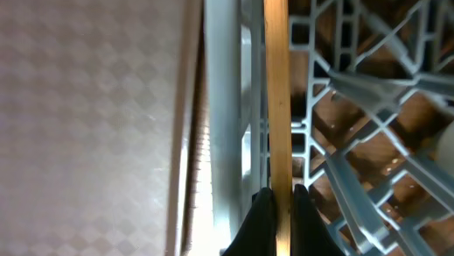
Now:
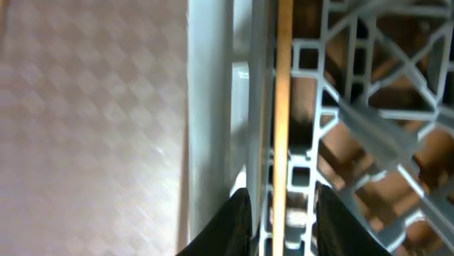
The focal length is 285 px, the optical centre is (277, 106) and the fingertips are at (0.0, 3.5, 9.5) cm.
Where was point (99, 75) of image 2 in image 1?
[91, 46]
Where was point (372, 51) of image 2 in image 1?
[357, 24]
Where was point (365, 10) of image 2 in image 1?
out of view
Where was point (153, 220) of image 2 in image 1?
[145, 186]
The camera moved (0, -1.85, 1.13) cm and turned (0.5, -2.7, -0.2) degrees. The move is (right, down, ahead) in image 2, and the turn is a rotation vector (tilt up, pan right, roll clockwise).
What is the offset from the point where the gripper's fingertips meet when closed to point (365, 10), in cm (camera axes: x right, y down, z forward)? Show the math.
Match in image 1: out of view, so can't triangulate
Depth ≈ 14.6 cm
Right of the camera = (x - centre x) × depth / focal length = (365 - 277) × 14.6 / 285 = 4.5 cm
Down from the camera = (y - centre y) × depth / focal length = (10 - 106) × 14.6 / 285 = -4.9 cm
From the fingertips = (right, down, depth) - fingertips = (4.5, -4.9, 14.6) - (0.0, 3.5, 9.5) = (4.5, -8.4, 5.1) cm
Between the fingers? no
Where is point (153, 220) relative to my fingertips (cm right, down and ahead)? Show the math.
Match in image 1: (145, 186)
Lens distortion: small
Corrected for the turn = (145, 186) rotated by (-0.5, 2.7, 0.2) degrees = (160, 187)
Disparity in y = 187 - 220 = -33 px
Pixels from centre = 187 - 106 = 81 px
Depth = (focal length × move down - pixels from centre × move ahead) / disparity = (285 × (-1.85) - 81 × 1.13) / (-33) = (-527.25 - 91.53) / (-33) = -618.78 / (-33) = 18.8 cm
Right of the camera = (x - centre x) × depth / focal length = (153 - 277) × 18.8 / 285 = -8.2 cm
Down from the camera = (y - centre y) × depth / focal length = (220 - 106) × 18.8 / 285 = 7.5 cm
From the fingertips = (right, down, depth) - fingertips = (-8.2, 7.5, 18.8) - (0.0, 3.5, 9.5) = (-8.2, 4.0, 9.3) cm
Between the fingers? no
